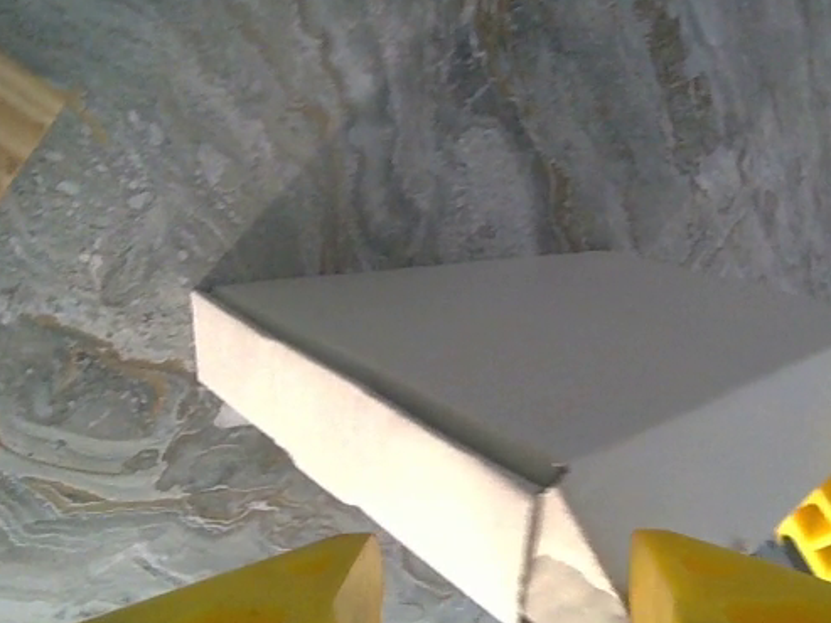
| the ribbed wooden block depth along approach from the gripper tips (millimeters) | 66 |
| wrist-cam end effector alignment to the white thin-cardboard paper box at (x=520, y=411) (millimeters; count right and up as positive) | 3, 6 |
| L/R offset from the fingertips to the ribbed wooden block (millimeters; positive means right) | -100 |
